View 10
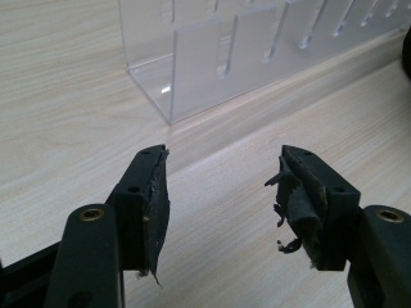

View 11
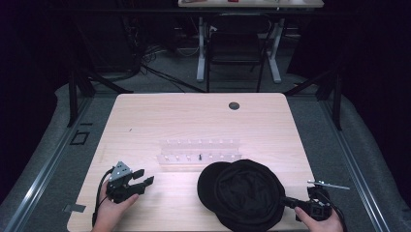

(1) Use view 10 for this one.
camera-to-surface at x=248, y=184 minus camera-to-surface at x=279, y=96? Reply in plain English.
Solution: Something like -0.050 metres.
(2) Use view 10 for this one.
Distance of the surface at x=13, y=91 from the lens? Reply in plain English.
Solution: I'd say 0.189 metres.
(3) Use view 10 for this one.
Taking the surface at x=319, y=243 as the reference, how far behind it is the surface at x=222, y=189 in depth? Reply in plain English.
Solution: 0.088 metres farther.
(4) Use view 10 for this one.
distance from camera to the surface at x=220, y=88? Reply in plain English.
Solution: Close to 0.190 metres.
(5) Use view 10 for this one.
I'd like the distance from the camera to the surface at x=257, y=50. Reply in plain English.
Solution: The surface at x=257, y=50 sits about 0.182 metres away.
